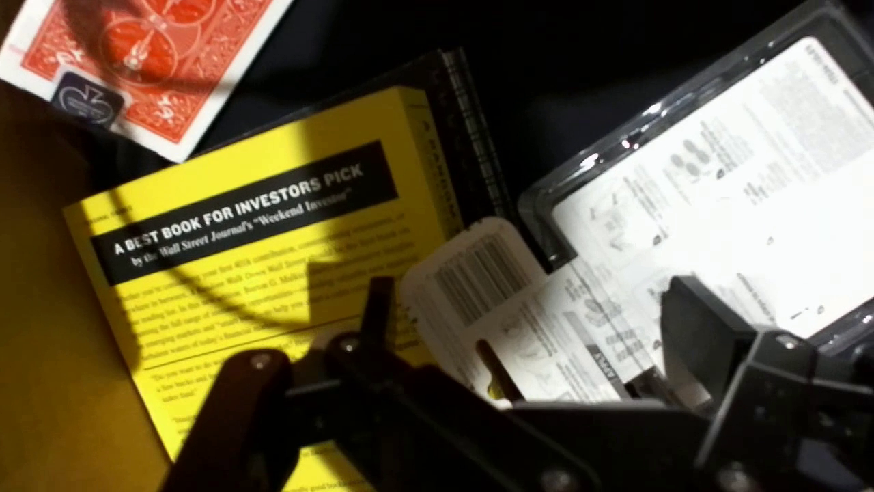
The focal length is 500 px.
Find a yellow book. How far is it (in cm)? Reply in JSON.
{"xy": [252, 286], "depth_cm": 18.3}
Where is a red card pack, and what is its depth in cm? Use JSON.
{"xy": [158, 61], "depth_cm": 19.1}
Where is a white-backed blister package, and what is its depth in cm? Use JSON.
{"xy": [702, 184], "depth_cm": 16.7}
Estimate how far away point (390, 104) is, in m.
0.162
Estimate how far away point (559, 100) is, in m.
0.198
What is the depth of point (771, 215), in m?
0.164
